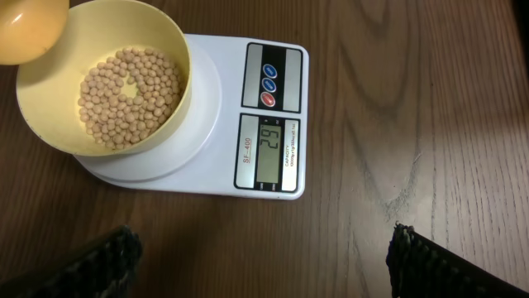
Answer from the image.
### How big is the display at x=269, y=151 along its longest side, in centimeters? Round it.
5

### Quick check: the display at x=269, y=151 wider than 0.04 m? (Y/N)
N

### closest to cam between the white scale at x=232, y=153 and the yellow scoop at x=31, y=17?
yellow scoop

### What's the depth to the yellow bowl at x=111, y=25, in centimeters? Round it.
21

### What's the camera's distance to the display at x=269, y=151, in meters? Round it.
0.24

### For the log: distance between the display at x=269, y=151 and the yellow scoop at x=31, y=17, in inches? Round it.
7

